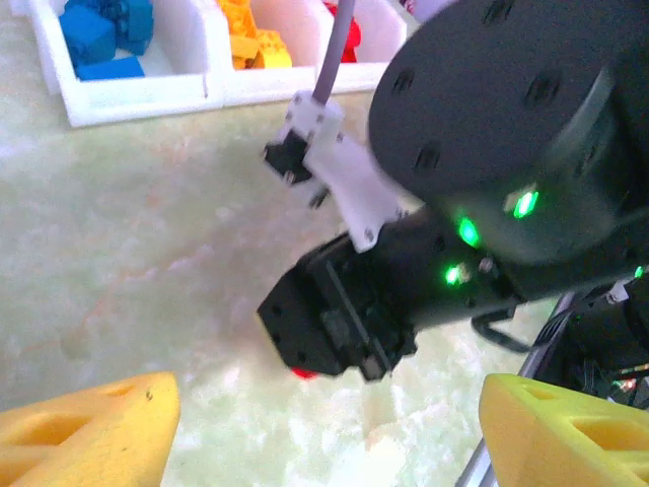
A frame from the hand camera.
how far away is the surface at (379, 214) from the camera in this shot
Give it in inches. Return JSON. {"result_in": 7.6}
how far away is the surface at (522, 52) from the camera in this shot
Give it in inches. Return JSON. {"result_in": 3.4}
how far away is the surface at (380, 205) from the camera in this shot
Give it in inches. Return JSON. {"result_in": 7.8}
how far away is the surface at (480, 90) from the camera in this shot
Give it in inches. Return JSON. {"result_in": 3.6}
